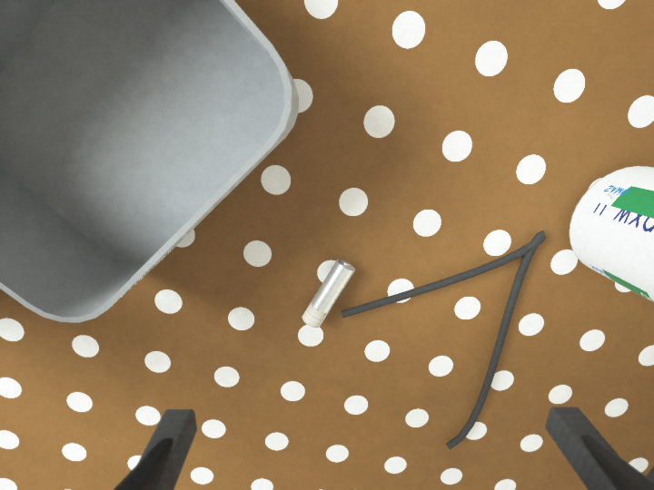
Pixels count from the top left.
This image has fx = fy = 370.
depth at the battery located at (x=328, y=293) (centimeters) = 25.1
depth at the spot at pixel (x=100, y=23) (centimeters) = 20.6
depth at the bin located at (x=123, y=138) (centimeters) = 22.6
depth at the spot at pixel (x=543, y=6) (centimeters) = 21.3
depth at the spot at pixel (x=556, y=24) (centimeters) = 21.6
